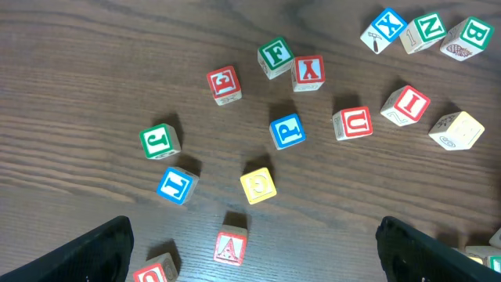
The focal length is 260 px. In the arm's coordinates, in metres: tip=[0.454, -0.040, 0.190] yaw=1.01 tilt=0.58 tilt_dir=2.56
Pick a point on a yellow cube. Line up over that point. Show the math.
Yellow cube: pixel (256, 180)
Going straight down, the gripper lands at: (248, 193)
Offset right in the picture ≈ 0.008 m
Offset up in the picture ≈ 0.013 m
Picture right, in the arm's axes = (cos(yaw), sin(yaw)) = (cos(1.01), sin(1.01)) = (0.532, 0.847)
Picture up, in the arm's axes = (-sin(yaw), cos(yaw)) = (-0.847, 0.532)
Move = offset right * picture right + offset up * picture up = 0.008 * (0.532, 0.847) + 0.013 * (-0.847, 0.532) = (-0.007, 0.014) m
Goal = tip + move = (0.454, -0.040) + (-0.007, 0.014) = (0.447, -0.026) m
Distance to move = sqrt((-0.007)^2 + 0.014^2) = 0.016 m
Lined up before the move (within 0.02 m)? 0.016 < 0.02, so yes
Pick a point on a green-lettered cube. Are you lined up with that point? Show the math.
Green-lettered cube: pixel (159, 136)
Going straight down, the gripper lands at: (248, 193)
Offset right in the picture ≈ -0.094 m
Offset up in the picture ≈ 0.058 m
Picture right, in the arm's axes = (cos(yaw), sin(yaw)) = (cos(1.01), sin(1.01)) = (0.532, 0.847)
Picture up, in the arm's axes = (-sin(yaw), cos(yaw)) = (-0.847, 0.532)
Move = offset right * picture right + offset up * picture up = -0.094 * (0.532, 0.847) + 0.058 * (-0.847, 0.532) = (-0.099, -0.049) m
Goal = tip + move = (0.454, -0.040) + (-0.099, -0.049) = (0.355, -0.089) m
Distance to move = sqrt((-0.099)^2 + (-0.049)^2) = 0.110 m
Lined up (within 0.02 m)? 0.110 >= 0.02, so no
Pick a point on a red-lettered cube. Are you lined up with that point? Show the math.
Red-lettered cube: pixel (221, 77)
Going straight down, the gripper lands at: (248, 193)
Offset right in the picture ≈ -0.029 m
Offset up in the picture ≈ 0.122 m
Picture right, in the arm's axes = (cos(yaw), sin(yaw)) = (cos(1.01), sin(1.01)) = (0.532, 0.847)
Picture up, in the arm's axes = (-sin(yaw), cos(yaw)) = (-0.847, 0.532)
Move = offset right * picture right + offset up * picture up = -0.029 * (0.532, 0.847) + 0.122 * (-0.847, 0.532) = (-0.119, 0.040) m
Goal = tip + move = (0.454, -0.040) + (-0.119, 0.040) = (0.335, 0.000) m
Distance to move = sqrt((-0.119)^2 + 0.040^2) = 0.126 m
Lined up (within 0.02 m)? 0.126 >= 0.02, so no
